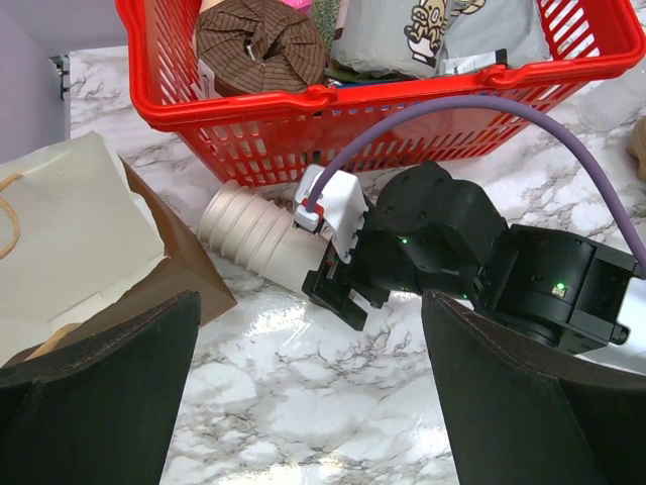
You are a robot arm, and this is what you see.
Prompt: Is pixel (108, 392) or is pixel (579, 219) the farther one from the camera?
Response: pixel (579, 219)

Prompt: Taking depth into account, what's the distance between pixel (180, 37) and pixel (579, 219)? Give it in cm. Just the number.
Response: 57.8

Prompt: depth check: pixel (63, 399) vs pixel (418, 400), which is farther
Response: pixel (418, 400)

